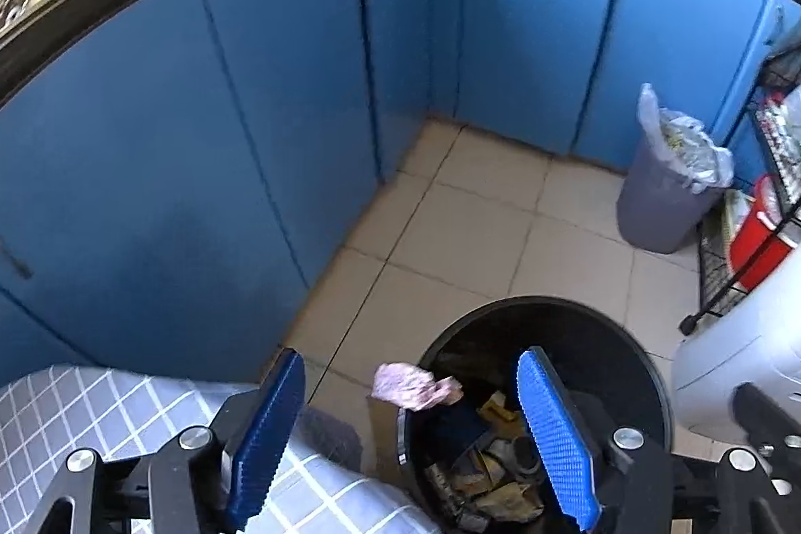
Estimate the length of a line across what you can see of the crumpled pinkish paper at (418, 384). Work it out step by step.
Physical span ≈ 3.0 cm
Opposite edges: (409, 410), (424, 369)
Span in the image = sqrt((424 - 409)^2 + (410 - 369)^2) = 44 px
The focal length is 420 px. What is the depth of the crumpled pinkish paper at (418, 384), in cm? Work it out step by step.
Distance = focal length * physical span / span in the image = 420 * 3.0 / 44 = 28.6 cm
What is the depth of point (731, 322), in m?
0.622
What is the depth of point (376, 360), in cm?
84.5
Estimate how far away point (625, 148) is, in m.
1.044
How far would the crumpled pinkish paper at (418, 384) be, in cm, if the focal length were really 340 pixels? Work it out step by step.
Distance = focal length * physical span / span in the image = 340 * 3.0 / 44 = 23.2 cm
